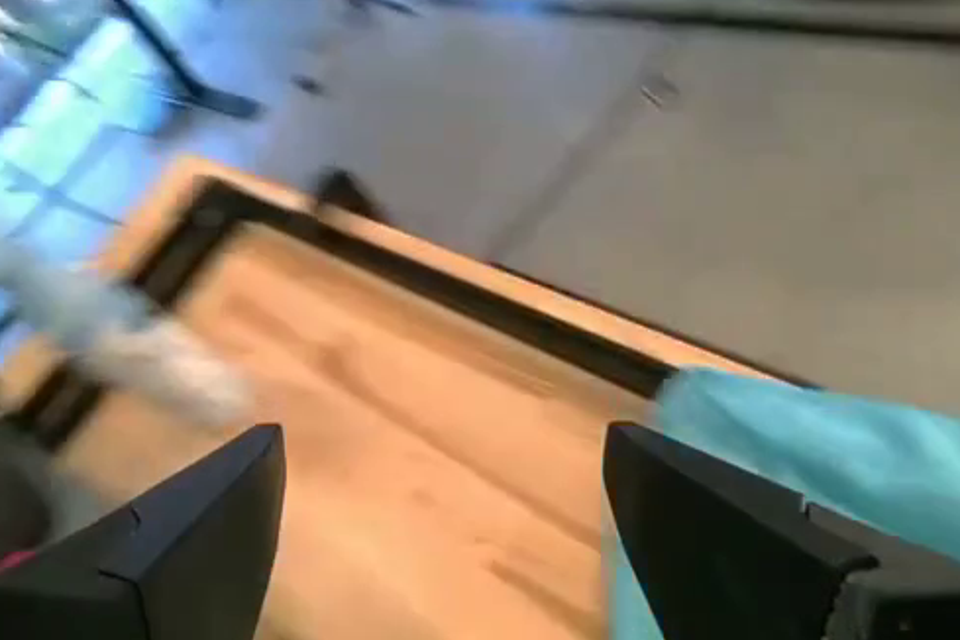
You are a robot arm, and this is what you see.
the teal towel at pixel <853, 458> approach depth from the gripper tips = 0.166 m
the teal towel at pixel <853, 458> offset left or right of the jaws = right 0.209 m
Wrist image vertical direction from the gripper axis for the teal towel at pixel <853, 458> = down
